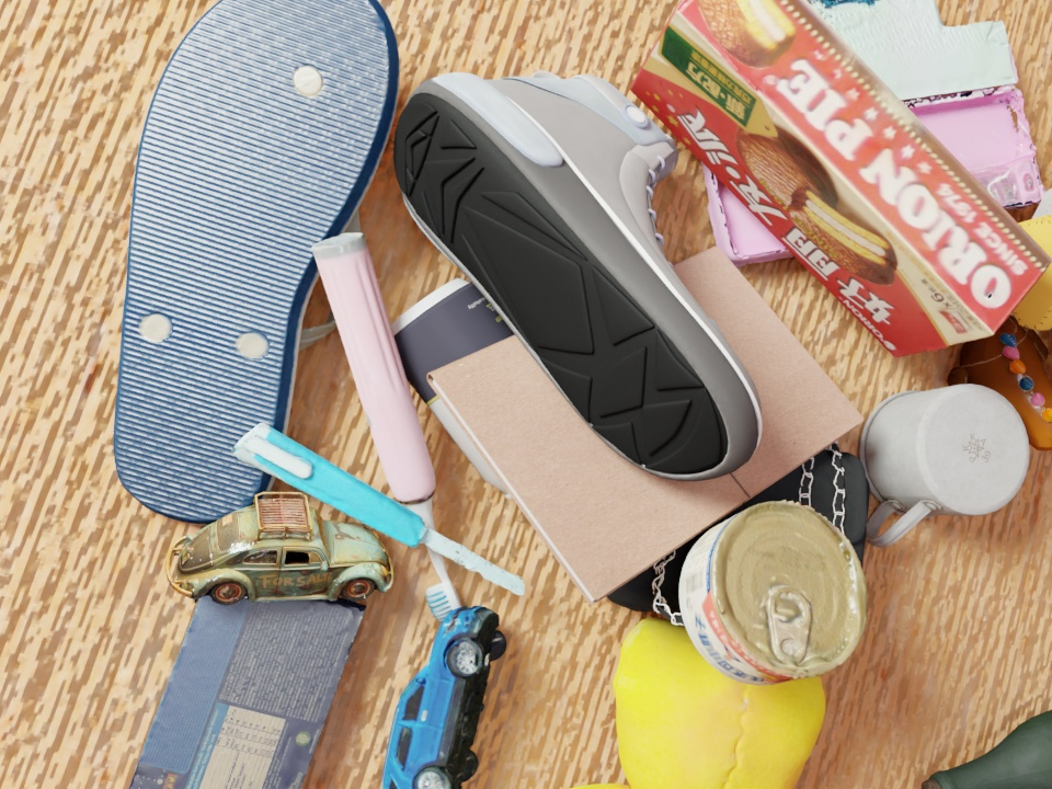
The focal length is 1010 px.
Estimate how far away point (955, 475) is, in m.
0.595
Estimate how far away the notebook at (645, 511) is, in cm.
54.6
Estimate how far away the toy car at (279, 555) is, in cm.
51.9
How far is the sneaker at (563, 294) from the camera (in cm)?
54.0
